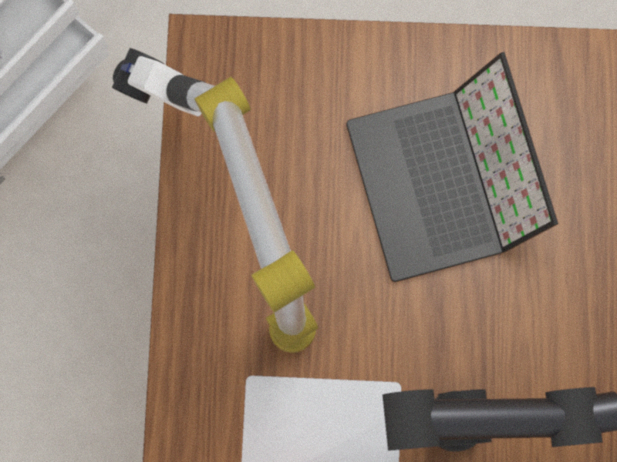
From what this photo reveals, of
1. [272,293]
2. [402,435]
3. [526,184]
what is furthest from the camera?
[526,184]

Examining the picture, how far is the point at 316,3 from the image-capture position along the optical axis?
3241 mm

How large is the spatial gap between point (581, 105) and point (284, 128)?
0.549 meters

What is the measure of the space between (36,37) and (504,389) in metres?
1.236

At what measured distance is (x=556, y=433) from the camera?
2045 mm

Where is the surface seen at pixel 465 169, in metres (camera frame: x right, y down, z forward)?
(0.286, -0.113, 2.391)

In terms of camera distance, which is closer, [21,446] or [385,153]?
[385,153]

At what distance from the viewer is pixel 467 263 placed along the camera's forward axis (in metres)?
2.372

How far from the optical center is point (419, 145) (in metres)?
2.399

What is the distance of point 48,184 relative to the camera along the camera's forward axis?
315.5 cm

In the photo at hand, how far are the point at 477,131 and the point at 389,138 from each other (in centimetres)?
15.9

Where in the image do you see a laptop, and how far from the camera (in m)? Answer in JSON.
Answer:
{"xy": [453, 175], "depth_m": 2.389}

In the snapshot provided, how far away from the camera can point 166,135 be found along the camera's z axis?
2.415 meters

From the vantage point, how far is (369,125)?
2.407 metres

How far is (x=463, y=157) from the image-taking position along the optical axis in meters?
2.395

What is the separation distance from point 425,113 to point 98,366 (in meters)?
1.107

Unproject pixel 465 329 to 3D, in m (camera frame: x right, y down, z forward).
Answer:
(0.281, 0.177, 2.350)

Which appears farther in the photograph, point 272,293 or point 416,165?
point 416,165
